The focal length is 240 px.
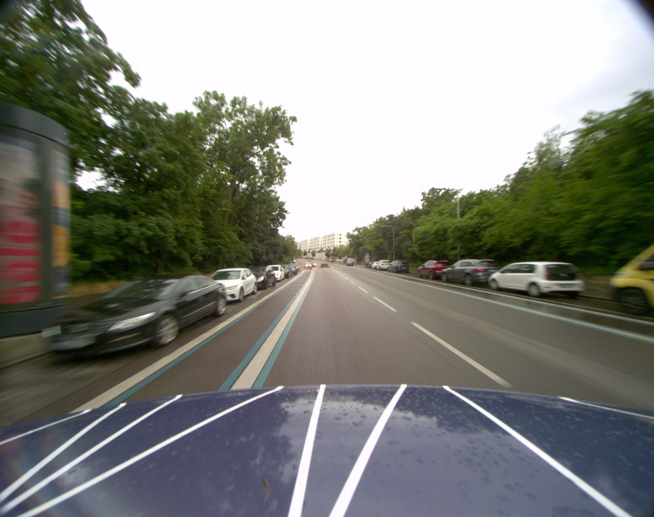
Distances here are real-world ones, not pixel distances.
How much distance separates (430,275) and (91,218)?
74.5ft

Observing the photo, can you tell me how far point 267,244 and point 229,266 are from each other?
14100 millimetres

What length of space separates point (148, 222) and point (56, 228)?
26.0 feet

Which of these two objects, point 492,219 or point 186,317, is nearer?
point 186,317

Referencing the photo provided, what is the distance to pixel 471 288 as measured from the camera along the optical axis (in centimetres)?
1429

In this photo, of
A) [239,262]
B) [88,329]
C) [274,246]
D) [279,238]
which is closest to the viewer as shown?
[88,329]

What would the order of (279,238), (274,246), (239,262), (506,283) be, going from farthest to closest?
(279,238) > (274,246) > (239,262) > (506,283)

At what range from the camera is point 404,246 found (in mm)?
40337

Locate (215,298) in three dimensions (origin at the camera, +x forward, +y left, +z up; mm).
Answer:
(7118, 3347, -1217)

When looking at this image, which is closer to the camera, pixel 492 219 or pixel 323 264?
pixel 492 219

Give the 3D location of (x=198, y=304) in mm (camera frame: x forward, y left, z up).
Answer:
(6049, 3291, -1186)

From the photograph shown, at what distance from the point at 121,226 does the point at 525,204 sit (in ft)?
76.8

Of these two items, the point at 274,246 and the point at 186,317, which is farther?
the point at 274,246

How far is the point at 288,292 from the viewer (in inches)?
542

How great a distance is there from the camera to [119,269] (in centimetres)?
1400

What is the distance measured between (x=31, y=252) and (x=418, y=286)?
53.9 feet

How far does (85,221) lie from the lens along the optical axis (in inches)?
420

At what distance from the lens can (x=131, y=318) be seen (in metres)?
4.29

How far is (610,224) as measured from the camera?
9.88m

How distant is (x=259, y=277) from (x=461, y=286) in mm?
12779

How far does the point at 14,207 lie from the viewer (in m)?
4.87

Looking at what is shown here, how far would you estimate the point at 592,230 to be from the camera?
11.2 meters

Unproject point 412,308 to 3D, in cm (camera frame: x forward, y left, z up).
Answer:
(844, -299, -175)
